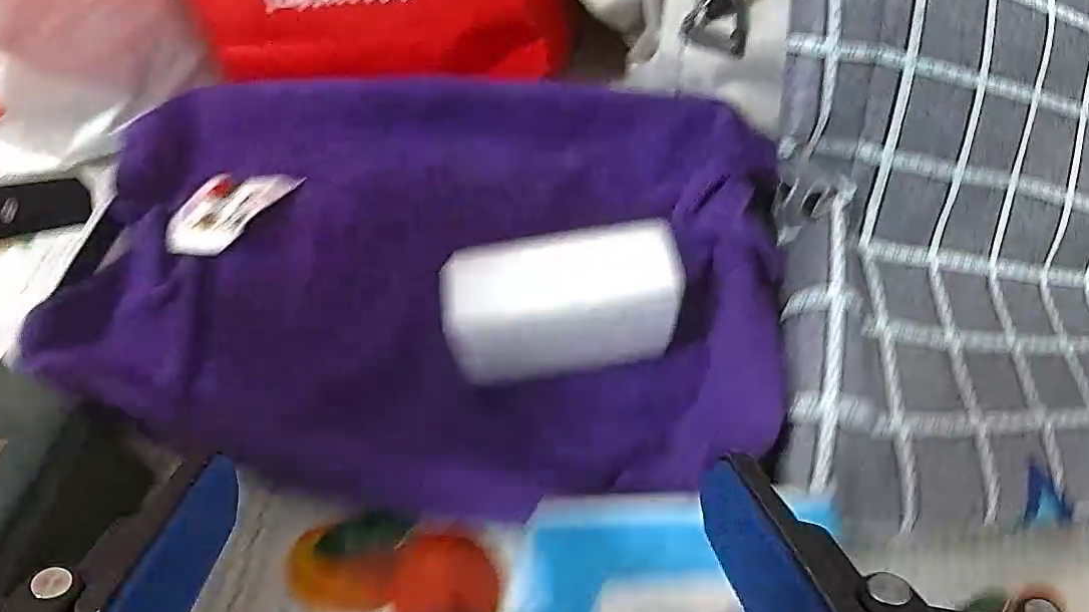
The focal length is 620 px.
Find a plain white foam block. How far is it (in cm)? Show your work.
Location: (588, 298)
Endpoints: (443, 322), (684, 283)
Size in pixels = sqrt((684 - 443)**2 + (322 - 283)**2) = 244 px
True size ~ 8.3 cm
Distance = focal length * true size / size in pixels = 620 * 8.3 / 244 = 21.1 cm
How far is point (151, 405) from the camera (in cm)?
22.7
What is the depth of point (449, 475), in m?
0.193
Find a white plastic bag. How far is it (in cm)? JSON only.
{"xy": [31, 4], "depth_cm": 28.0}
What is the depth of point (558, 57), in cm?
33.0
